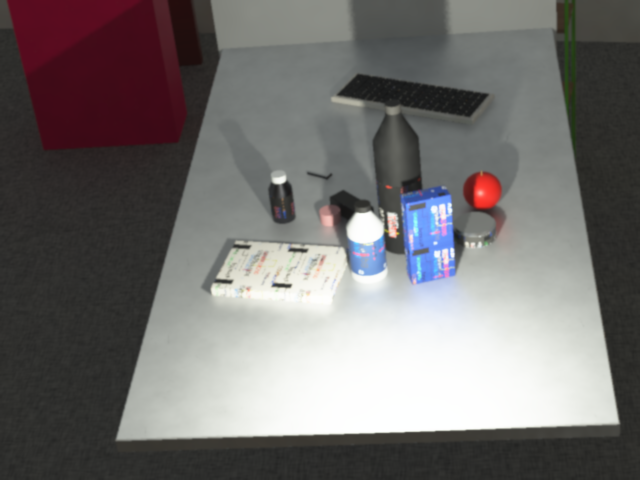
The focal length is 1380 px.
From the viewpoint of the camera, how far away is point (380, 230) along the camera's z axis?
8.488ft

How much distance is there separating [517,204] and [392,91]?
554 millimetres

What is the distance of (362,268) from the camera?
8.591 ft

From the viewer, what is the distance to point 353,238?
258.9 cm

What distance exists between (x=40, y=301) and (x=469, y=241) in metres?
1.733

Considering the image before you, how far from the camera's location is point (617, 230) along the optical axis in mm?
4011

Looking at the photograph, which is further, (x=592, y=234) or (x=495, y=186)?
(x=592, y=234)

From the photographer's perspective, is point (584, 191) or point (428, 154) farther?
point (584, 191)

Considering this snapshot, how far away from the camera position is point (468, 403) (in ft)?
7.611

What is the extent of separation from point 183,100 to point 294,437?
2676 mm

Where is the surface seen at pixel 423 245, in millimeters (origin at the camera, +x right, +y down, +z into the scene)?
(192, 10, 2571)

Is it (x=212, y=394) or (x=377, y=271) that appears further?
(x=377, y=271)

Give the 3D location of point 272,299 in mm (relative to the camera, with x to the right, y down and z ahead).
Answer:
(-90, 113, 2622)

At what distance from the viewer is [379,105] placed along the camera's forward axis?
3190 mm

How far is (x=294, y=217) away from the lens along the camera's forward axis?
2.845m

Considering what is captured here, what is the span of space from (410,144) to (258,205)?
45.5 cm

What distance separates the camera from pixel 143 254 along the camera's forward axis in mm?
4160
